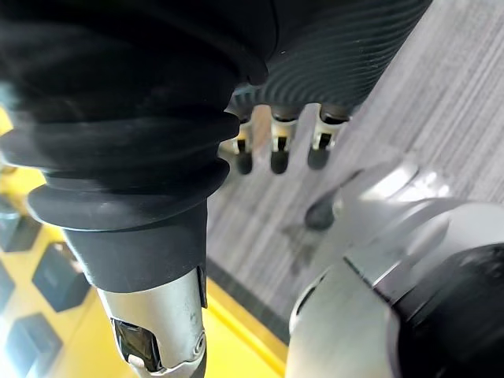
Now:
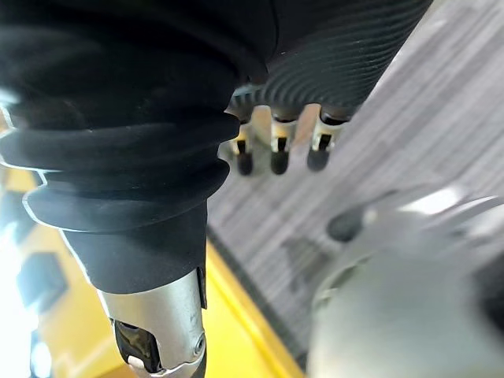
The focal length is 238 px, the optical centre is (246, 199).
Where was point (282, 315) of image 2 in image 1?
[282, 314]
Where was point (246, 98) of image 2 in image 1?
on the gripper
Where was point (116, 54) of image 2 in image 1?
on the gripper
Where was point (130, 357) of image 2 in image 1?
on the gripper
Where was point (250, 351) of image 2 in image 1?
[255, 362]
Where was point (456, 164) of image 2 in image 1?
[407, 134]
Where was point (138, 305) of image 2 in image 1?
on the gripper
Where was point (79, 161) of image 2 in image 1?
on the gripper
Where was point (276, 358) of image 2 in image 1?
[281, 363]
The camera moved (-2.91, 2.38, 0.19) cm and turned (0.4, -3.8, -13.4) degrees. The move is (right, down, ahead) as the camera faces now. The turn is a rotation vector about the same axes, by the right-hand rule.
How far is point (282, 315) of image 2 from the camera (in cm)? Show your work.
Same point in image 1: (282, 314)
Lens distortion: small
With the camera's turn undone = (282, 314) rotated by (-0.4, 3.8, 13.4) degrees = (270, 324)
Parallax in x = 270 - 282 = -12 px
Pixels from centre = 270 - 246 = 24 px
Depth = (focal length × move right - pixels from centre × move ahead) / parallax = (238 × (-2.91) - 24 × 0.19) / (-12) = (-692.58 - 4.56) / (-12) = -697.14 / (-12) = 58.1 cm
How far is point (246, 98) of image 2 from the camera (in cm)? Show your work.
Same point in image 1: it moves with the camera, so can't triangulate
Depth by eye ≈ 9.7 cm
